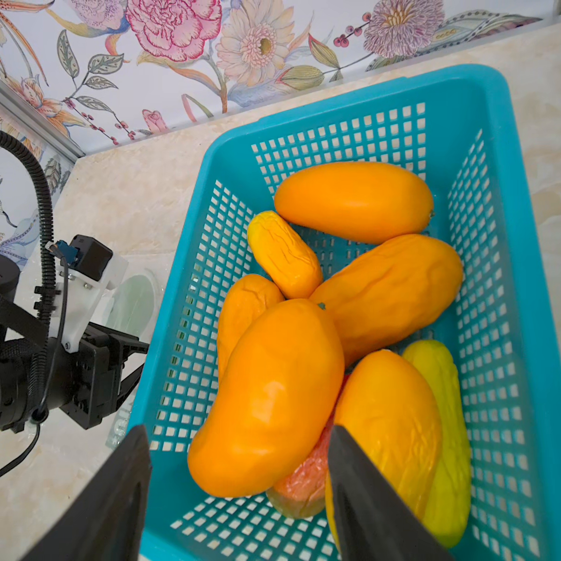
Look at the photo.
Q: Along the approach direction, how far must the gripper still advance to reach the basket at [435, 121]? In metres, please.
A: 0.238 m
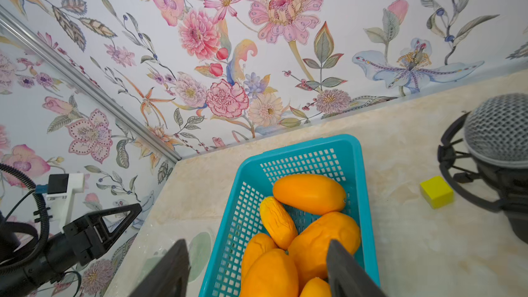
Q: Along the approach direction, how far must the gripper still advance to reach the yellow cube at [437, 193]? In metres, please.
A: 0.182 m
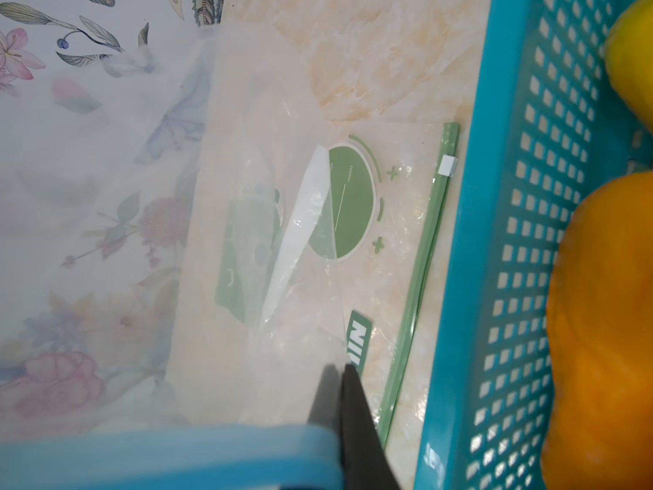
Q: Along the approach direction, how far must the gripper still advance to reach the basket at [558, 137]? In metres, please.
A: 0.073 m
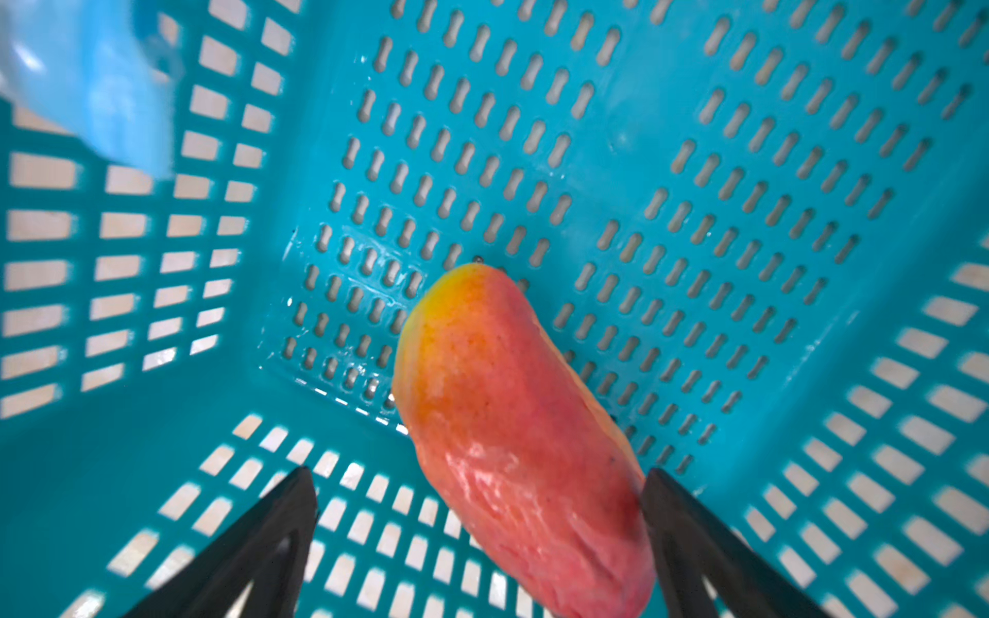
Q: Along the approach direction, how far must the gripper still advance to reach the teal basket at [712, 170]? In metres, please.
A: 0.058 m
